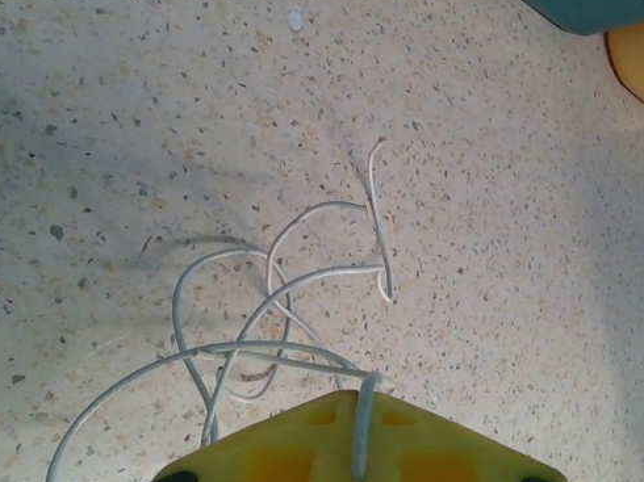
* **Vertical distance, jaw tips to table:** 88 millimeters
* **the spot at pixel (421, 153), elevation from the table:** 0 millimeters
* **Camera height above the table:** 161 millimeters
